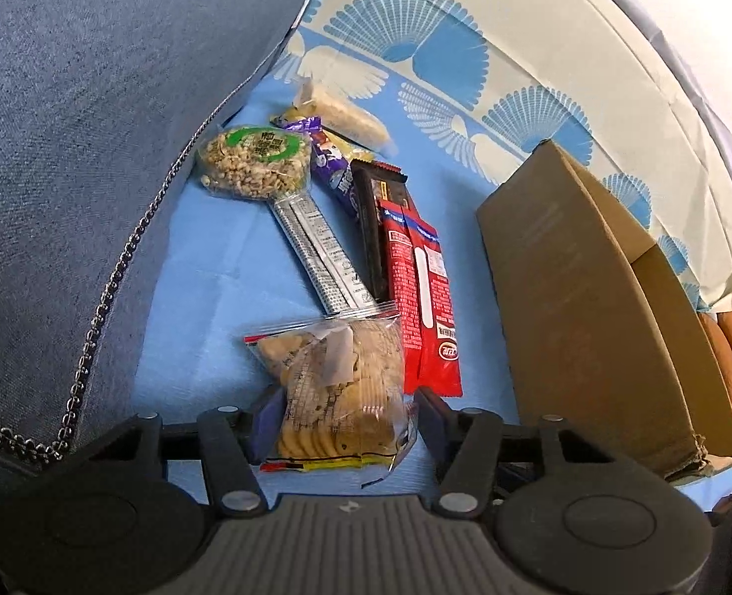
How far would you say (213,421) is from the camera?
3.58 inches

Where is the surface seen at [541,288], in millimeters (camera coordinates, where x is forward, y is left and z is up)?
(291, -150, 8)

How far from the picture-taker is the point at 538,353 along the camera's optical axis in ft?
0.894

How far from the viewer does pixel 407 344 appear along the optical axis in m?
0.221

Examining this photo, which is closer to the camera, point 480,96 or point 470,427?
point 470,427

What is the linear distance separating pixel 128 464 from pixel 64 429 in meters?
0.054

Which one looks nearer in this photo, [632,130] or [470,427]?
[470,427]

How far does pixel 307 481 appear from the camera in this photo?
0.524 feet

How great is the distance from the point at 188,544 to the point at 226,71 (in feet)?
0.889

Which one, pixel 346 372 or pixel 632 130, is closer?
pixel 346 372

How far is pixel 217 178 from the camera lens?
23.6 cm

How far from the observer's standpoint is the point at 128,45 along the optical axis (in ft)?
0.281

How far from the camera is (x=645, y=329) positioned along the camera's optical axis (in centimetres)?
18.6

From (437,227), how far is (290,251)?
0.173m

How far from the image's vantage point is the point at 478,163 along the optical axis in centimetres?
53.0

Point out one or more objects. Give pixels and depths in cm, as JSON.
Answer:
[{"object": "blue sofa cushion", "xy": [64, 146], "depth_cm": 7.1}, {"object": "round seed cake", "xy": [256, 164], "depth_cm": 24.0}, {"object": "silver bar", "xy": [323, 251], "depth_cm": 24.7}, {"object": "purple chocolate bar", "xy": [335, 171], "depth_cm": 28.7}, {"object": "pale rice bar", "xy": [347, 114], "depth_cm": 33.4}, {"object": "dark bar", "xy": [375, 211], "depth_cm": 26.4}]

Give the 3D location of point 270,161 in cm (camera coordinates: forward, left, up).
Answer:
(24.6, 6.7, 9.8)

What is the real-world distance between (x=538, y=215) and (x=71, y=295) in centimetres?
35.6
